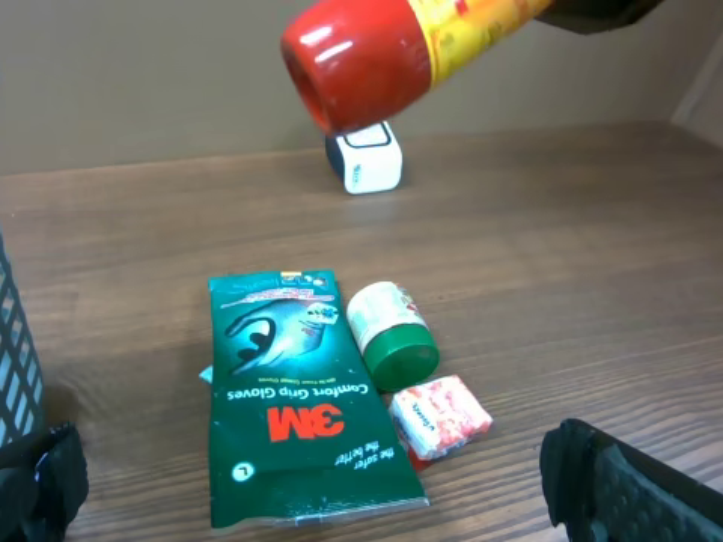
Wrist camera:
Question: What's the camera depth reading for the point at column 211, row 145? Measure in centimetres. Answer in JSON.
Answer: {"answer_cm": 74.6}

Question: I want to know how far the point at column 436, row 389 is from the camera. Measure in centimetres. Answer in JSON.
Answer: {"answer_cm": 43.2}

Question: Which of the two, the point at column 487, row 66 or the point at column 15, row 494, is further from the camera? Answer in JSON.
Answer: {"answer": "point at column 487, row 66"}

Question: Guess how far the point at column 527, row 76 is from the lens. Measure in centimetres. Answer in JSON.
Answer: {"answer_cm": 87.2}

